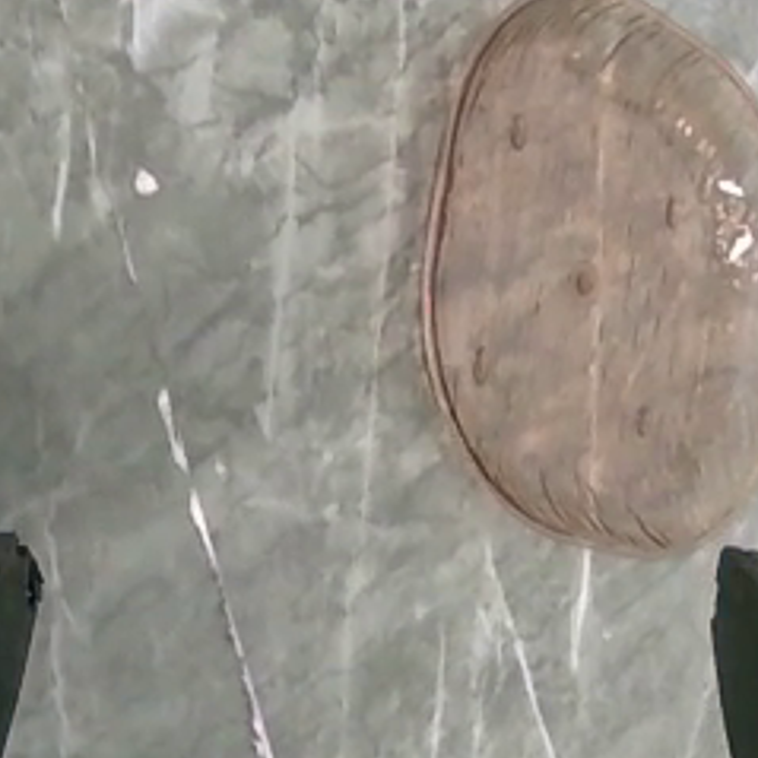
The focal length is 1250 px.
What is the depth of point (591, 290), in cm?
34.6
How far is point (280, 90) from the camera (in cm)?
27.8
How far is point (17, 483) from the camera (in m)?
0.239
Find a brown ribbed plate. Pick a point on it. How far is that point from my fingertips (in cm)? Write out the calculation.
Where the fingertips would meet: at (371, 571), depth ≈ 14.9 cm
Brown ribbed plate: at (610, 233), depth ≈ 35.1 cm
Forward = object depth - fingertip depth = 35.1 - 14.9 = 20.2 cm
Right of the fingertips ≈ 6.0 cm
Down from the fingertips ≈ -7.1 cm
Distance = √(forward² + right² + down²) = √(20.2² + 6.0² + (-7.1)²) = 22.2 cm
